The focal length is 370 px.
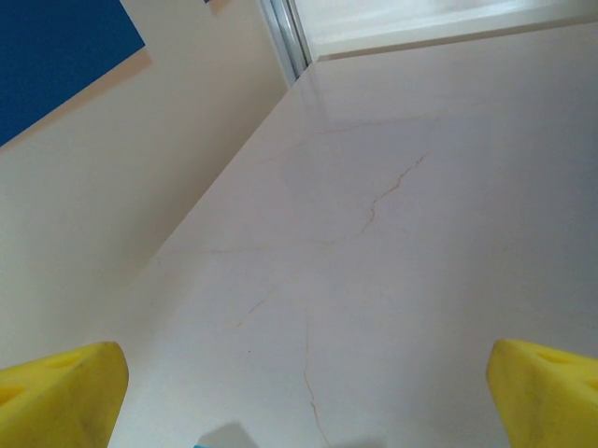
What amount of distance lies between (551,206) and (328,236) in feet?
0.485

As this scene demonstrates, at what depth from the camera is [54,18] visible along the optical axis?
0.286 metres

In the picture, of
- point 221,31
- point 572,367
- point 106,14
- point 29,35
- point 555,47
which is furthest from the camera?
point 221,31

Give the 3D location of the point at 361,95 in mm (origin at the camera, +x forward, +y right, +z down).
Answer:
(422, 71, -147)

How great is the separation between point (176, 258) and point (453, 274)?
222mm

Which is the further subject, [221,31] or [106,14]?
[221,31]

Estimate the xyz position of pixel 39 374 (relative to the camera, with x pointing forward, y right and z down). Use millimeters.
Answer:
(74, -53, 31)

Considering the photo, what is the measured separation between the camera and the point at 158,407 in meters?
0.220

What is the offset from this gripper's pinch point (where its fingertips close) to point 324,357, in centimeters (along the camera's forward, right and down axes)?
(11.6, 1.3, 4.2)

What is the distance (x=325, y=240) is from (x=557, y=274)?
0.144 m

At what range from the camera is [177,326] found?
0.859 feet

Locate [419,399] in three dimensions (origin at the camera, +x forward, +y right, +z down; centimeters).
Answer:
(17.8, 5.8, 8.6)

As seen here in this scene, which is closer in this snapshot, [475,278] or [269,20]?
[475,278]

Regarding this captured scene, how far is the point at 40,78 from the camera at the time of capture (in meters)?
0.281

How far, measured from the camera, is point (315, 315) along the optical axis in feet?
0.760

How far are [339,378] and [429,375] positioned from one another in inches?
1.82

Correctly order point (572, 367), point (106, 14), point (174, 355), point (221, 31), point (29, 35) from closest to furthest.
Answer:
point (572, 367), point (174, 355), point (29, 35), point (106, 14), point (221, 31)

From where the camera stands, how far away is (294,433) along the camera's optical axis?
185mm

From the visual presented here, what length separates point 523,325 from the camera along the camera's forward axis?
0.187 m

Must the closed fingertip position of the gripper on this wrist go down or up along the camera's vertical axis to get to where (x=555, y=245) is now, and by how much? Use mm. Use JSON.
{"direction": "up", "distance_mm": 22}

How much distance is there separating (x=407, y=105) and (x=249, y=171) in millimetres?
175

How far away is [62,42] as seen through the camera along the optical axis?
0.292 meters

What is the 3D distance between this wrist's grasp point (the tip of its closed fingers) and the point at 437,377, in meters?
0.119

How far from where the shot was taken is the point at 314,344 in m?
0.217

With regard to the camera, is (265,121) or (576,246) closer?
(576,246)

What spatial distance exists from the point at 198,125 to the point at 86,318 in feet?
0.769

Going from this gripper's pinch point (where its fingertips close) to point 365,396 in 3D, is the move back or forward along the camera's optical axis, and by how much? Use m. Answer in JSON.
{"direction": "forward", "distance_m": 0.093}
